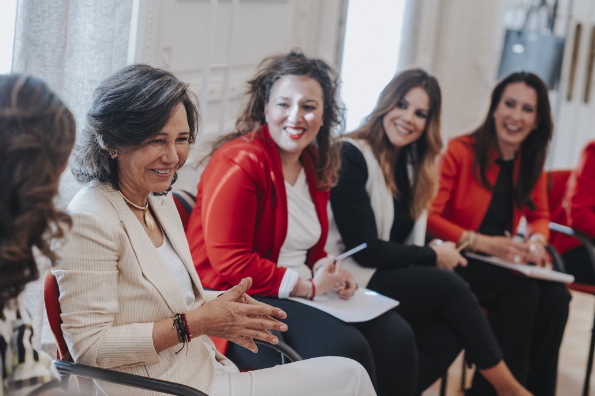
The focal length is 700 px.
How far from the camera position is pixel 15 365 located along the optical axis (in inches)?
46.3

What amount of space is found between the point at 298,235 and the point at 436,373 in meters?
0.76

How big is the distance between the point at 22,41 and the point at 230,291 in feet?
2.91

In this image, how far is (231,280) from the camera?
2059mm

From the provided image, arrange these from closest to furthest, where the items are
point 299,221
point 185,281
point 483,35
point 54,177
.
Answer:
1. point 54,177
2. point 185,281
3. point 299,221
4. point 483,35

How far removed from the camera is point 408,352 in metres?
2.23

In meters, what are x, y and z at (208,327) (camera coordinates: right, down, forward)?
(-0.20, 0.29, 1.55)

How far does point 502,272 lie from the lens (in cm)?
291

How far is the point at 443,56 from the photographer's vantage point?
528cm

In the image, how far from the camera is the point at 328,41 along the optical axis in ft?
13.8

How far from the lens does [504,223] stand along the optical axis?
3174mm

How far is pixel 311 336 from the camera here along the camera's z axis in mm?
2041

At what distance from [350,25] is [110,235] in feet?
10.7

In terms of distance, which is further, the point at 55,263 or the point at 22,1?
the point at 22,1

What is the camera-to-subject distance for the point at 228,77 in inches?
128

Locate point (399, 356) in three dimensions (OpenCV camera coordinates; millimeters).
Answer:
(326, 503, 2219)

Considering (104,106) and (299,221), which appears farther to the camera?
(299,221)

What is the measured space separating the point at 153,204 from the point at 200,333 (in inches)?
14.3

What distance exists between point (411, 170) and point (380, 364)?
3.03 feet

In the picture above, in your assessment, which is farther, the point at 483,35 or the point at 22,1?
the point at 483,35

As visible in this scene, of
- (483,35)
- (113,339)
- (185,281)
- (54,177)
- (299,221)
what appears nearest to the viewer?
(54,177)

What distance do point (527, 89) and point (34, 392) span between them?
2.61m

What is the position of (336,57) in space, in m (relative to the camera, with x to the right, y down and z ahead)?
(0.25, -0.88, 4.37)
